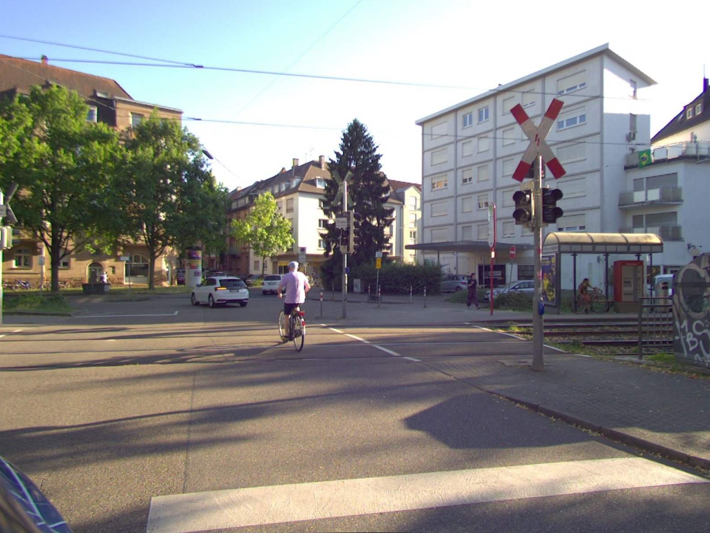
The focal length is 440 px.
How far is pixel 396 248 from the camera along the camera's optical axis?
69.1 metres

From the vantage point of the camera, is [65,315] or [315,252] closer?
[65,315]

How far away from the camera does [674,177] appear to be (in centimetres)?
3363

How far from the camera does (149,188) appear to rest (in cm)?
3198

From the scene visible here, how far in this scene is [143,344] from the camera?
9.67 m

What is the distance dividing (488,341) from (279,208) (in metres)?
57.8

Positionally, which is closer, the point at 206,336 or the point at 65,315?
the point at 206,336

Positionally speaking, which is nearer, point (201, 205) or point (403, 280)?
point (403, 280)

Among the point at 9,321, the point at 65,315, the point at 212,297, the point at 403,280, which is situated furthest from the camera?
the point at 403,280

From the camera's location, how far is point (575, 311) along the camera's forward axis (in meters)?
16.8

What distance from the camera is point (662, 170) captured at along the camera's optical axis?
34.2 metres

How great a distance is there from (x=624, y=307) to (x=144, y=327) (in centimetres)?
1660

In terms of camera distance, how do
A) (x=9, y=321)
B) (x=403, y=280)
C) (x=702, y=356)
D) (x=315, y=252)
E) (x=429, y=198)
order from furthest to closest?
(x=315, y=252) → (x=429, y=198) → (x=403, y=280) → (x=9, y=321) → (x=702, y=356)

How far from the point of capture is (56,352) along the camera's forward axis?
857cm

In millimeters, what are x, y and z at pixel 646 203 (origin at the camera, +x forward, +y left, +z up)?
(33844, -22903, 4836)

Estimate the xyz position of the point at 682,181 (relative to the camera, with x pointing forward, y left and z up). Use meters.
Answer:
(33.10, -25.21, 6.32)

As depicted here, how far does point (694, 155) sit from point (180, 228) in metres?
39.4

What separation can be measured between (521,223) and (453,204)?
8.80 meters

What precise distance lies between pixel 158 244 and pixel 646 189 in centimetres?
4178

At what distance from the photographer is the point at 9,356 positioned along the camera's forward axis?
8316mm

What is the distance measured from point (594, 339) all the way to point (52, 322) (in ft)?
53.7

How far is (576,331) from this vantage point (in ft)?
38.9

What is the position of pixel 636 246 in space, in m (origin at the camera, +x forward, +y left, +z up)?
(15.66, -10.23, 0.71)
